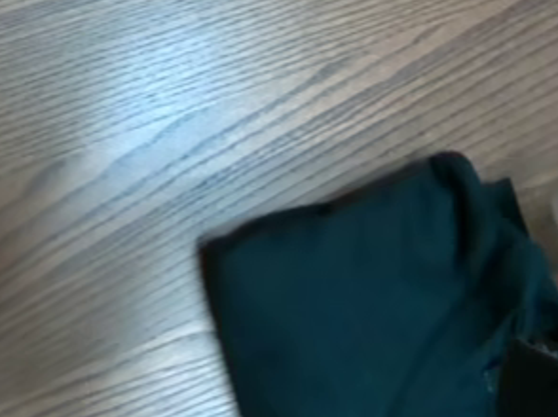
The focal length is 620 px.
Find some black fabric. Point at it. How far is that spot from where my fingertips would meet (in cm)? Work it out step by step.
Where the fingertips would meet: pixel (203, 354), depth ~ 9.5 cm
Black fabric: pixel (378, 289), depth ~ 39.1 cm
Forward = object depth - fingertip depth = 39.1 - 9.5 = 29.6 cm
Right of the fingertips ~ 10.8 cm
Down from the fingertips ~ 6.4 cm
Distance = sqrt(forward**2 + right**2 + down**2) = sqrt(29.6**2 + 10.8**2 + 6.4**2) = 32.2 cm
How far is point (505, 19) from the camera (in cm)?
41.9
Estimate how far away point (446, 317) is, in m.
0.401
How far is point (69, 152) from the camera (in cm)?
36.3
